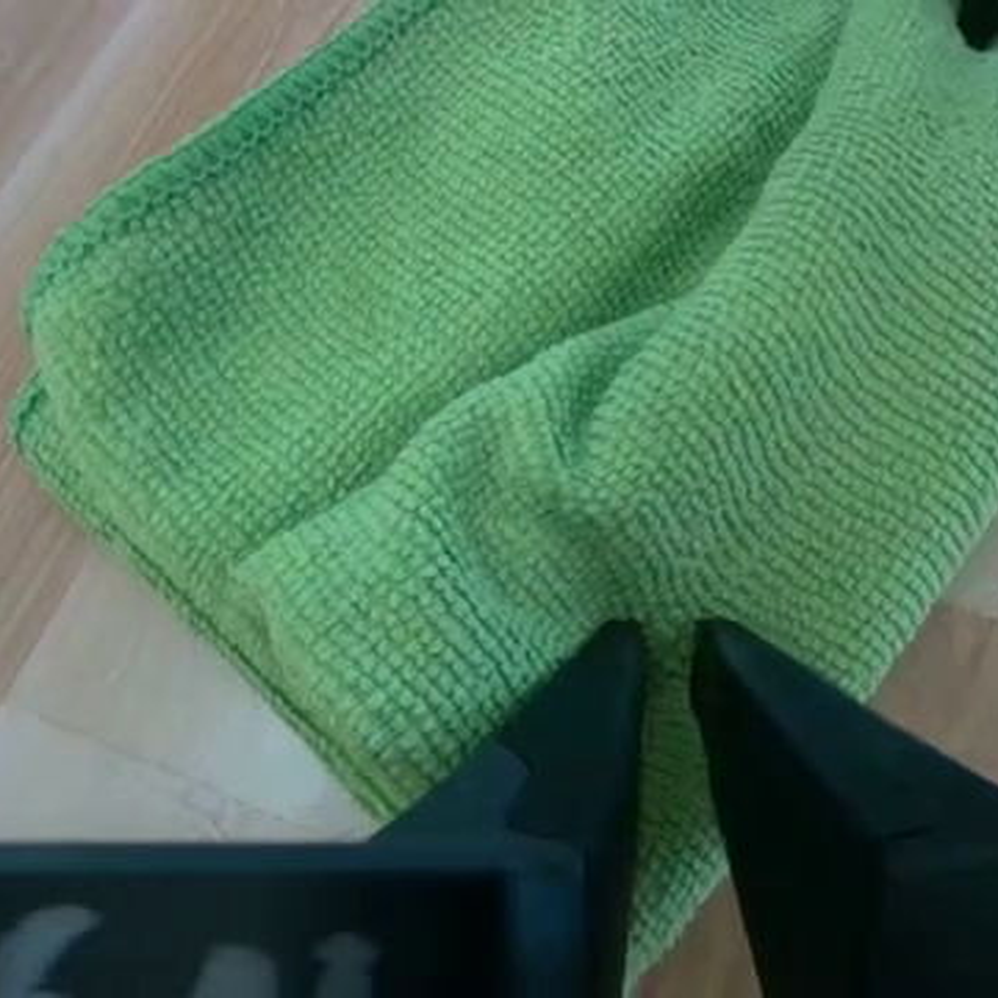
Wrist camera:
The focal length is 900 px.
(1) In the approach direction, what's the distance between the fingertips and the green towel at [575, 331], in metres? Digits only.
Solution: 0.030
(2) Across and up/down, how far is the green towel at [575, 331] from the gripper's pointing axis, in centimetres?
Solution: 1.1 to the left / 3.6 up
